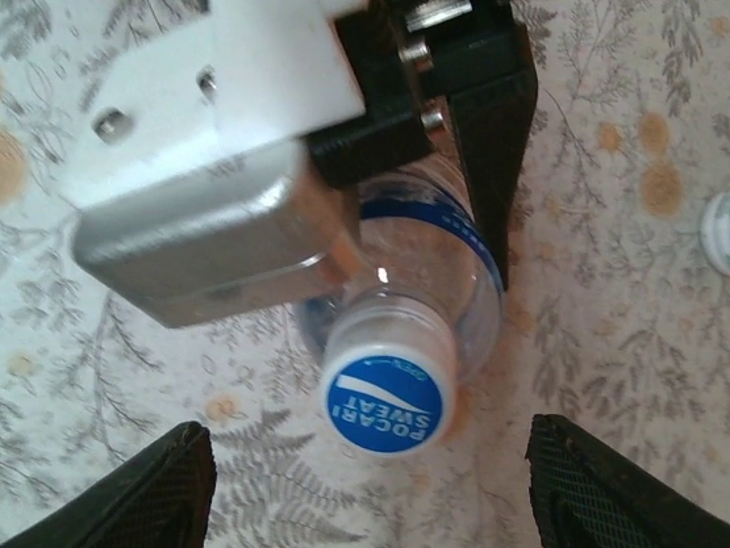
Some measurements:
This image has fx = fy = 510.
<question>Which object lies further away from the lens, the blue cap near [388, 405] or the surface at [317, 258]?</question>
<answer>The blue cap near [388, 405]</answer>
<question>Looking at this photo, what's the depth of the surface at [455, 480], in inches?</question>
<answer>12.0 in</answer>
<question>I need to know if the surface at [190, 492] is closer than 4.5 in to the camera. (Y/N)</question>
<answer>Y</answer>
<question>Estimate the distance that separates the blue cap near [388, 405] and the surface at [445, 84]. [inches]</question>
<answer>2.9 in</answer>
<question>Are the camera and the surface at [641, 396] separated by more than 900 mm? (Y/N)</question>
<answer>N</answer>
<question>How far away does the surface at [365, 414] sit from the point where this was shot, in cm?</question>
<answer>11.0 cm</answer>
